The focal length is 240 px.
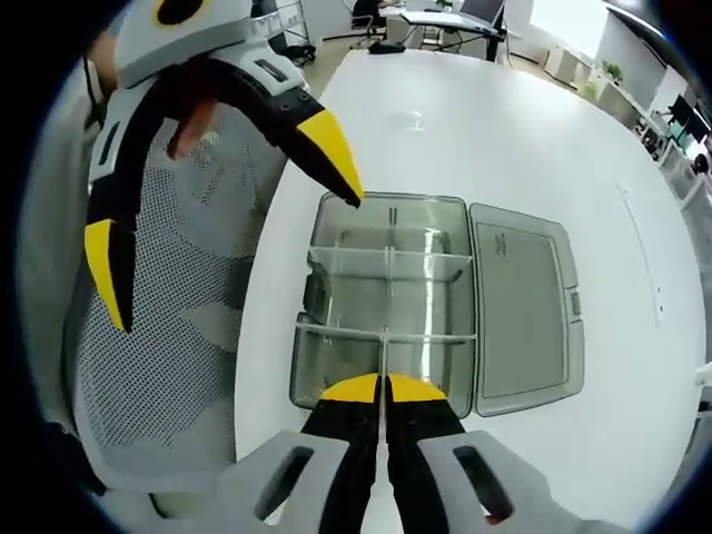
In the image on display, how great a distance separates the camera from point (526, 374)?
0.486 ft

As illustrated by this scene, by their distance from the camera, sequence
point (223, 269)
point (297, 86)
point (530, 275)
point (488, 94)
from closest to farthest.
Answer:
point (297, 86)
point (530, 275)
point (223, 269)
point (488, 94)

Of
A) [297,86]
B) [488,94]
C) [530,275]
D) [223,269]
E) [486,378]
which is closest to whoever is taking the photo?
[297,86]

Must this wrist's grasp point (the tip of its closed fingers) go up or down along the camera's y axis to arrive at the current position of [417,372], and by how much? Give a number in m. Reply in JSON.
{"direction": "down", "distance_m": 0.025}

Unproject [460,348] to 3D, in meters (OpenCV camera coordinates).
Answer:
(0.065, 0.059, 0.164)

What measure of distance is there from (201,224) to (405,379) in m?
0.25

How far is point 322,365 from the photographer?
179 millimetres

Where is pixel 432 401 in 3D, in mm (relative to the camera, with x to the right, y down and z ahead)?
(22, 50, 79)

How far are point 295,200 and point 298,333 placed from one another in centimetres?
15.9

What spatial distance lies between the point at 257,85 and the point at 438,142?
246 millimetres

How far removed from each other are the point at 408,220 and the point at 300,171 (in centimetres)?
15.1

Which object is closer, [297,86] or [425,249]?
[297,86]

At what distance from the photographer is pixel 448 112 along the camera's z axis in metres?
0.29

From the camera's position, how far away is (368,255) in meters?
0.17

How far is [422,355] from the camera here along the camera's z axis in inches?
7.00

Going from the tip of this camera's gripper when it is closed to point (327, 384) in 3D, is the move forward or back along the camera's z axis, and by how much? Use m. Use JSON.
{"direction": "forward", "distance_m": 0.045}

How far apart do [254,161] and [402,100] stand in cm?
25.1

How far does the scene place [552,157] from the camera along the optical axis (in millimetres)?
257

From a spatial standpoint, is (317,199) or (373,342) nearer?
(373,342)

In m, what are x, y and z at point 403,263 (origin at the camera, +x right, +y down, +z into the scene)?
(0.021, -0.006, 0.173)

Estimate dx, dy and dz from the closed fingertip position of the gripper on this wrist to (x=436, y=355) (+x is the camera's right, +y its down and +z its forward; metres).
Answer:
(0.039, 0.013, 0.049)

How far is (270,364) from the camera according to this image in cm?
18.1

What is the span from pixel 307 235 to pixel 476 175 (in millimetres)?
202

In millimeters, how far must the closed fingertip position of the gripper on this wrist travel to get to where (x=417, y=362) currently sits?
56

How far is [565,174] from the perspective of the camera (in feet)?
0.80

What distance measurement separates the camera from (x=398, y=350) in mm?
180
